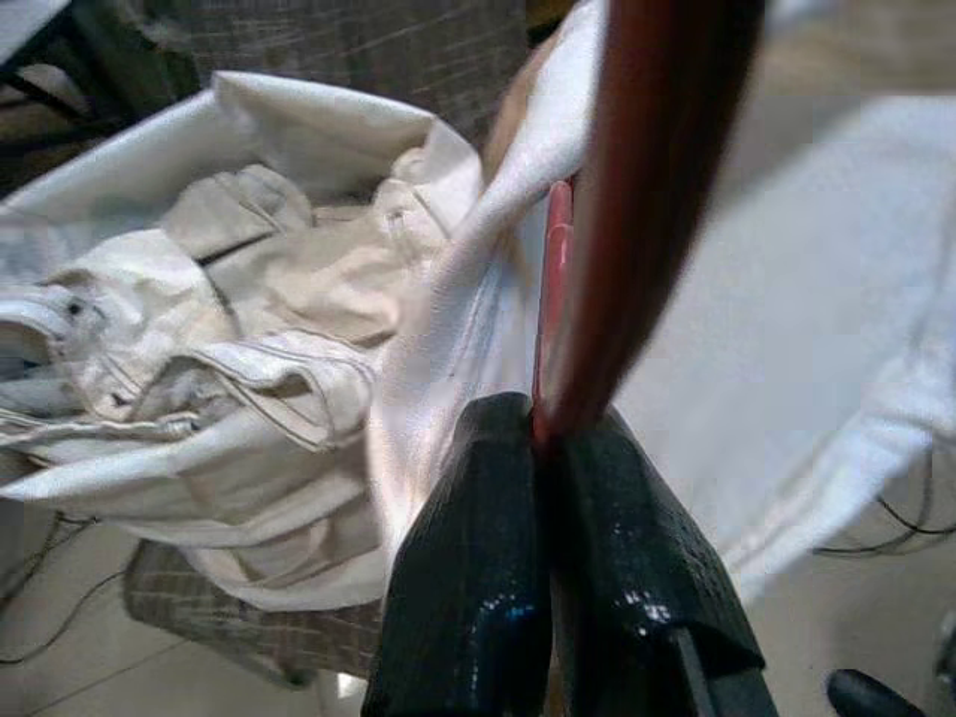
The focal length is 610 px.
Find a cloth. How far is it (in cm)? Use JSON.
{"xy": [181, 377], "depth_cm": 35.6}
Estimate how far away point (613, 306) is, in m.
0.066
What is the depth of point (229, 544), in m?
0.434
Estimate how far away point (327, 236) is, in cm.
49.4
